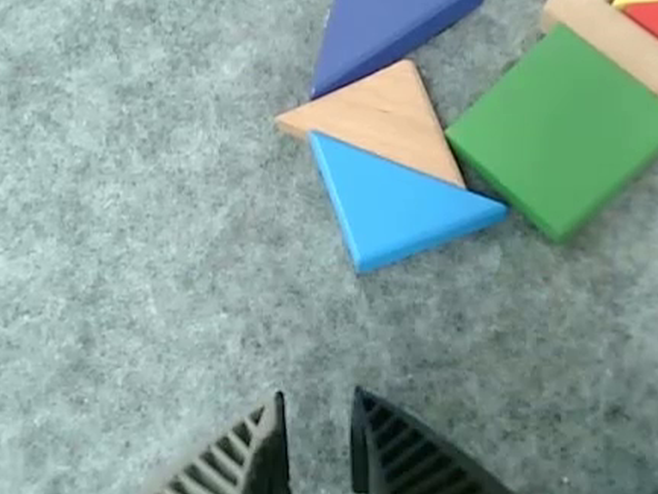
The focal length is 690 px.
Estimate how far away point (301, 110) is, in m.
0.159
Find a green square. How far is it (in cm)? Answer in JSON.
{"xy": [564, 128], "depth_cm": 14.4}
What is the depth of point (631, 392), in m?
0.139
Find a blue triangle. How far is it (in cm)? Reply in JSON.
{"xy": [400, 212], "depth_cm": 14.7}
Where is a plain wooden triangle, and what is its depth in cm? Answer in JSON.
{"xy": [382, 113], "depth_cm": 15.5}
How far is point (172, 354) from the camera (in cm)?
15.8
